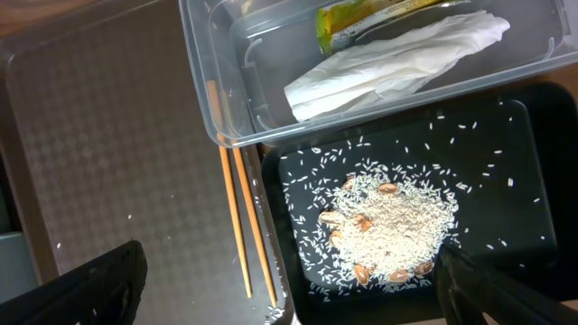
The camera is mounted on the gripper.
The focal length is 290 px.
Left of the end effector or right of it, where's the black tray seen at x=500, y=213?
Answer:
Going by the photo, right.
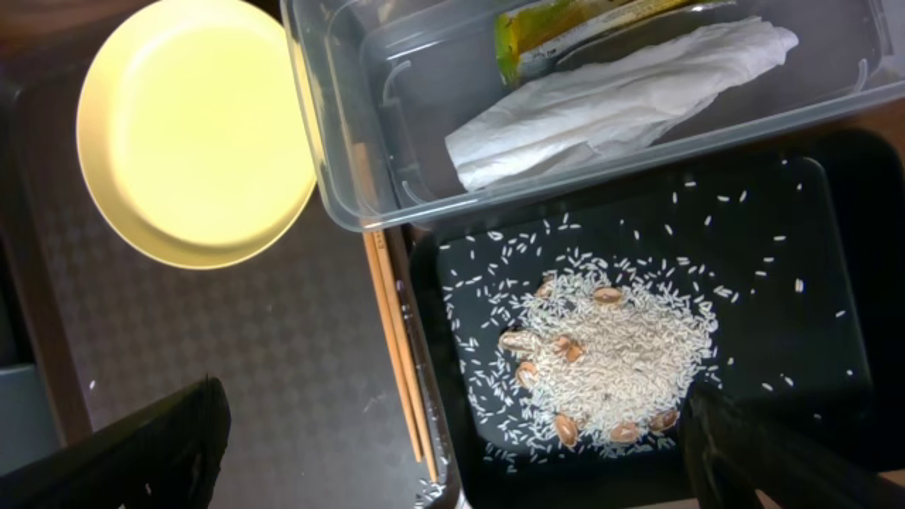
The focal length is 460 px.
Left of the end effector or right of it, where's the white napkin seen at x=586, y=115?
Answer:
Going by the photo, right.
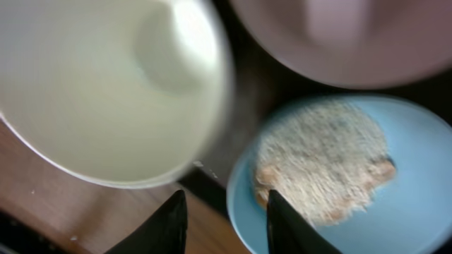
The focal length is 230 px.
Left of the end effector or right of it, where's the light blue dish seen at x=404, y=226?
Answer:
Going by the photo, right.
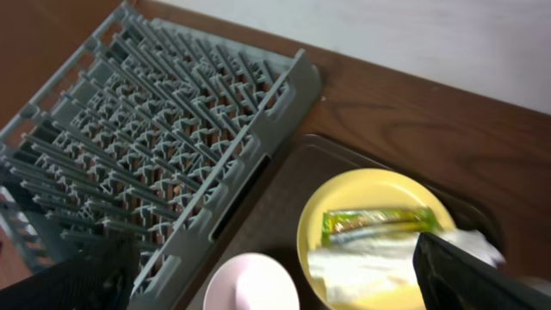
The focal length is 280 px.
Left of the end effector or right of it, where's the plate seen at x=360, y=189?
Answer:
Going by the photo, right.
